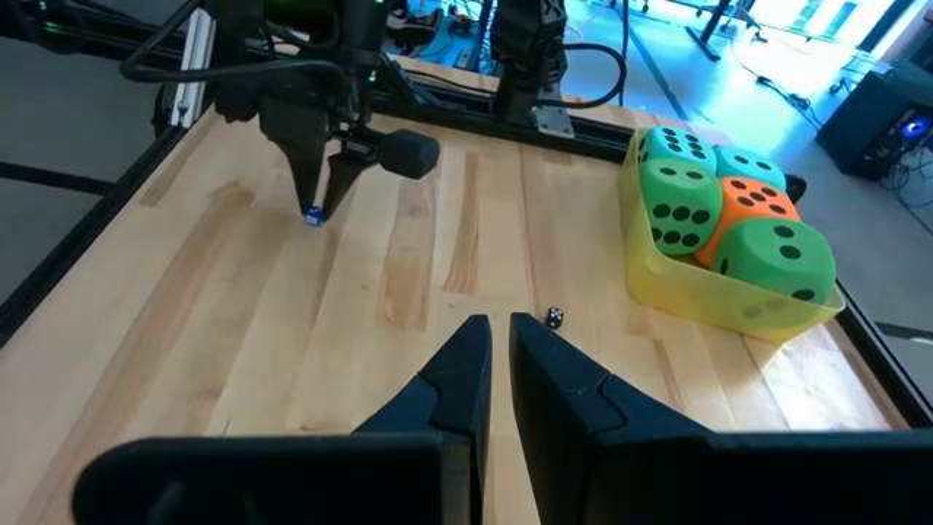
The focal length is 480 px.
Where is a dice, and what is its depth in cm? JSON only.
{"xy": [739, 162], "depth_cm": 54.1}
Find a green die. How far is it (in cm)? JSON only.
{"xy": [681, 194], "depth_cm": 46.9}
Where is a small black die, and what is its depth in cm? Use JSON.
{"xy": [556, 314], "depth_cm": 42.4}
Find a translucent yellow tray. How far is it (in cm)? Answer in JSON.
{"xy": [675, 286], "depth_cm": 45.1}
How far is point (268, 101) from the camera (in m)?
0.36
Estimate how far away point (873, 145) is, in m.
2.91
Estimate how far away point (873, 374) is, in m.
0.47
